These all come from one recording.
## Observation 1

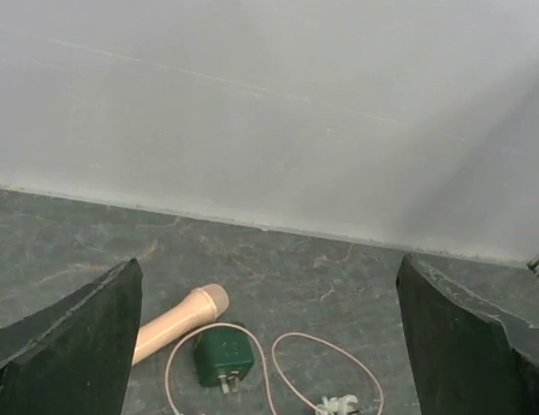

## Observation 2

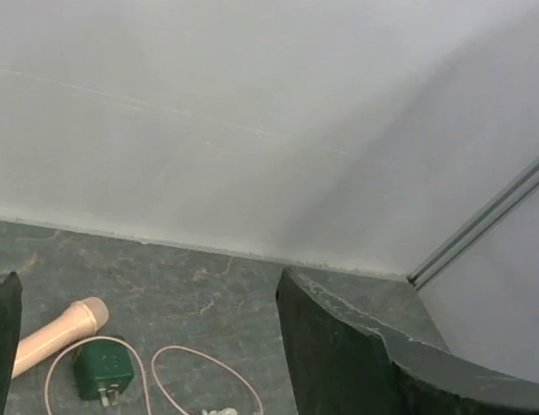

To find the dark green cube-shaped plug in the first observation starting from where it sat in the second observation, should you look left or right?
Right.
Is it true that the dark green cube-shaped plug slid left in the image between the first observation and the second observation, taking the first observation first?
Yes.
